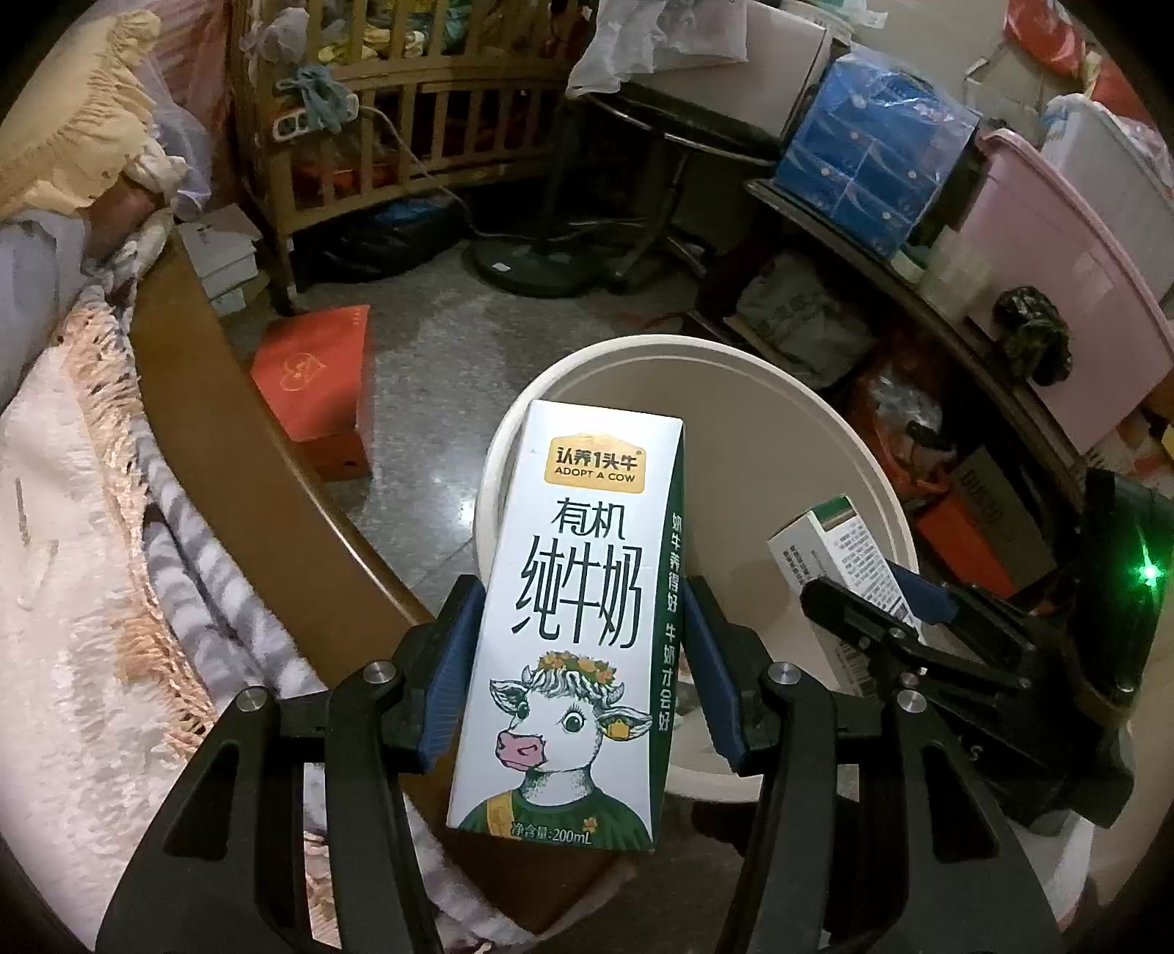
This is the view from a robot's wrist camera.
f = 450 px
(1) Planning a pinch grasp: is the green-and-white box located at [569, 710] narrower than the 3 cm finger gap? (yes/no)
Solution: No
(2) Which is closer to where the photo was taken from, the green-and-white box located at [569, 710] or the wooden crib located at [475, 100]? Tell me briefly.
Solution: The green-and-white box, I think.
